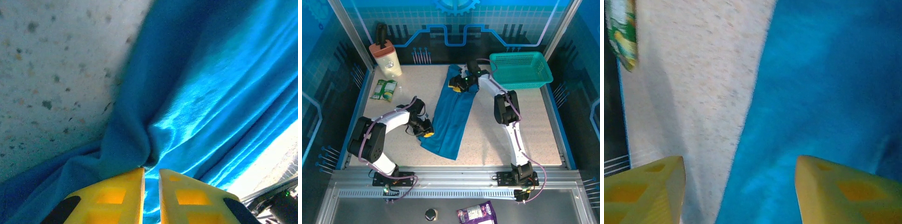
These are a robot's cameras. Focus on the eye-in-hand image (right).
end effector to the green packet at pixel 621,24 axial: 0.323 m.
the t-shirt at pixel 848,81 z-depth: 0.122 m.
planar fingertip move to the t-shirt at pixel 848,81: 0.055 m right / 0.016 m up.
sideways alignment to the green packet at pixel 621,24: 0.190 m left.
